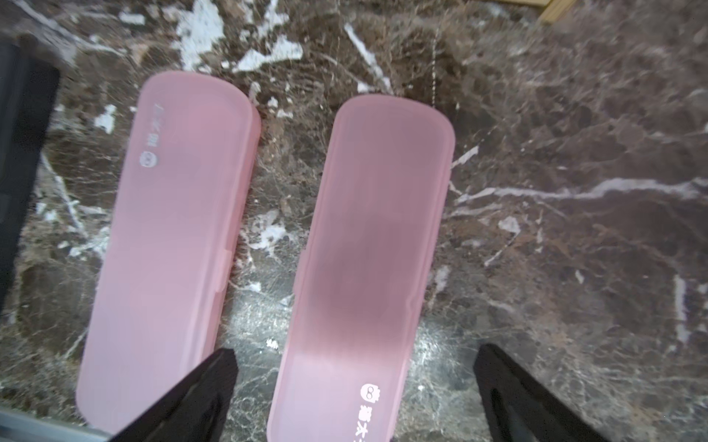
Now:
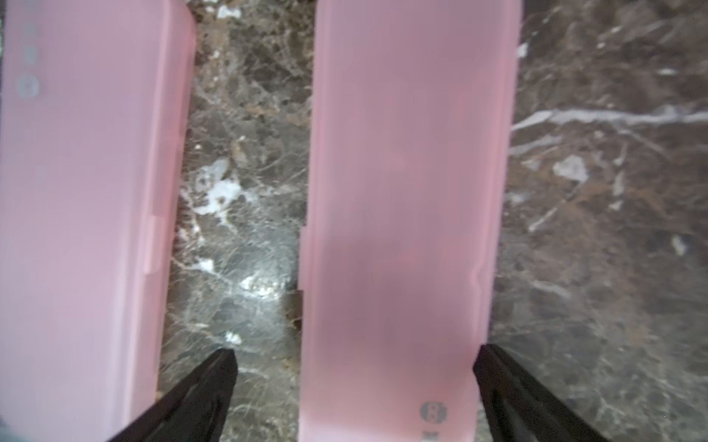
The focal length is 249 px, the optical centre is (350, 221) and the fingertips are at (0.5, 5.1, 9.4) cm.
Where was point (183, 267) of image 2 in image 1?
[237, 288]
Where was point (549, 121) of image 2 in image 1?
[494, 194]
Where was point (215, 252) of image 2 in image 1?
[263, 277]
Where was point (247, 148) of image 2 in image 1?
[292, 203]
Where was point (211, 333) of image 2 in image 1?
[255, 340]
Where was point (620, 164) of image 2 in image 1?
[539, 222]
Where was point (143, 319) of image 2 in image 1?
[208, 327]
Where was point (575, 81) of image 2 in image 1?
[508, 170]
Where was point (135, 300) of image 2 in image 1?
[204, 313]
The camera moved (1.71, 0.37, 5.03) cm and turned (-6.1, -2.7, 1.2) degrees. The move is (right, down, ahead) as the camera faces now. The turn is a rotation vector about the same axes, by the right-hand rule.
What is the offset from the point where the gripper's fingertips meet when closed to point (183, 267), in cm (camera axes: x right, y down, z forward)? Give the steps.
Same point in image 1: (237, 288)
Lens distortion: small
Without the rotation = (237, 288) rotated by (6.1, 2.7, -1.2) degrees = (254, 261)
Shift in x = 254 - 183 = 71 px
Pixels from centre = 254 - 350 = -96 px
Depth = (focal length * move right - pixels from centre * move ahead) / shift = (249 * 1.71 - (-96) * 5.03) / 71 = (425.79 - (-482.88)) / 71 = 908.67 / 71 = 12.8 cm
Right of the camera ~ -8.6 cm
Down from the camera ~ 2.2 cm
Offset = (right, down, depth) - fingertips = (-8.6, 2.2, 12.8) - (0.5, 5.1, 9.4) = (-9.1, -2.9, 3.4) cm
Would closing now pinch that exact spot? no
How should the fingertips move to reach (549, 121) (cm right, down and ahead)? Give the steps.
Same point in image 1: (494, 194)
Lens distortion: small, but non-square pixels can throw off triangulation
Depth by eye ~ 10.4 cm
Right of the camera ~ 8.3 cm
Down from the camera ~ -3.9 cm
Offset = (right, down, depth) - fingertips = (8.3, -3.9, 10.4) - (0.5, 5.1, 9.4) = (7.8, -9.0, 1.0) cm
Would closing now pinch that exact spot? no
